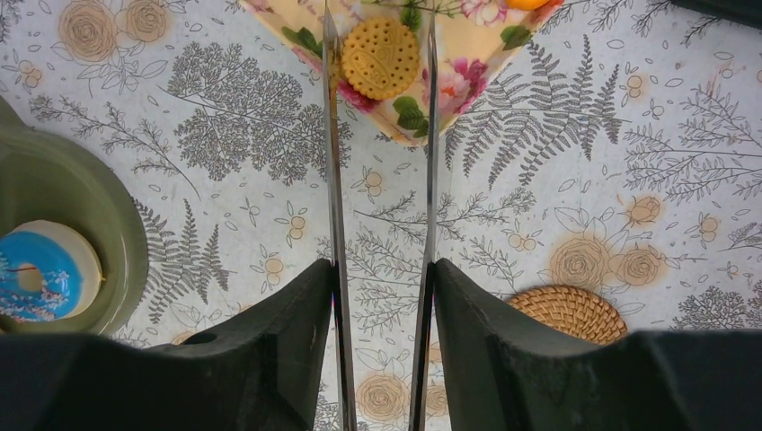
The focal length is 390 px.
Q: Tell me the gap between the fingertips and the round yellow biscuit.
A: about 5.7 in
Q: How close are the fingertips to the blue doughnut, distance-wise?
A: about 9.6 in
